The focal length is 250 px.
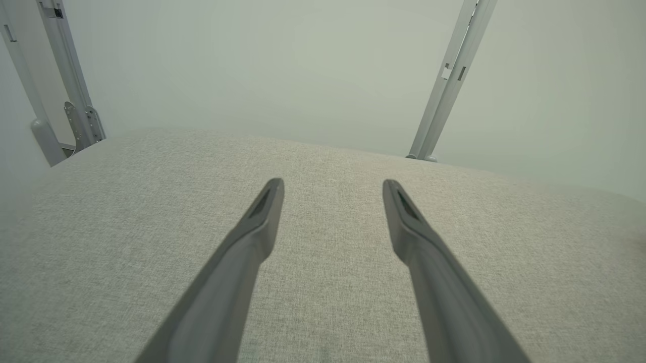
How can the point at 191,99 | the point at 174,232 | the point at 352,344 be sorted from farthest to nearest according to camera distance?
the point at 191,99 > the point at 174,232 > the point at 352,344

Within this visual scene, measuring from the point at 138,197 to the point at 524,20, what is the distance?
0.828 m

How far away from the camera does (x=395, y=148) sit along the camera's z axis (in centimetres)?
74.2

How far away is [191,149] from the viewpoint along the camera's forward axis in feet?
1.178

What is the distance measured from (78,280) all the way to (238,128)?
60.0 cm

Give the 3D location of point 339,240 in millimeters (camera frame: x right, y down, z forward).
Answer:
(17, 67, 243)

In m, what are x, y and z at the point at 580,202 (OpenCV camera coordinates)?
(0.430, 0.052, 0.390)

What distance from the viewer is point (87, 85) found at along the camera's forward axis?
0.689 metres

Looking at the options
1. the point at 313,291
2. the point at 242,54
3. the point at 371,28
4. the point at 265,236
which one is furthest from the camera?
the point at 242,54

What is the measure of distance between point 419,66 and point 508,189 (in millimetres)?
379

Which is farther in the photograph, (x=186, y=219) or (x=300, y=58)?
(x=300, y=58)

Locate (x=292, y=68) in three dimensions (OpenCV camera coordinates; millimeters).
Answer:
(-78, -271, 636)

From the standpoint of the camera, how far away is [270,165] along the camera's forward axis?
0.345 metres

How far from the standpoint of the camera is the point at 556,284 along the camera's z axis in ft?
0.762

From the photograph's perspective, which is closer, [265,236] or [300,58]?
[265,236]

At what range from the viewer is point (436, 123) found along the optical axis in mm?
700

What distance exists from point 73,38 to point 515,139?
1264 mm

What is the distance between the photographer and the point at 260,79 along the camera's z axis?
2.156 feet

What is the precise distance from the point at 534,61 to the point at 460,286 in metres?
0.793

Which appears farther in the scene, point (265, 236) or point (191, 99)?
point (191, 99)

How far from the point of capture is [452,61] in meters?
0.609

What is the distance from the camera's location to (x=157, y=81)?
673 mm

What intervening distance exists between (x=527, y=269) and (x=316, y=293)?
0.722ft
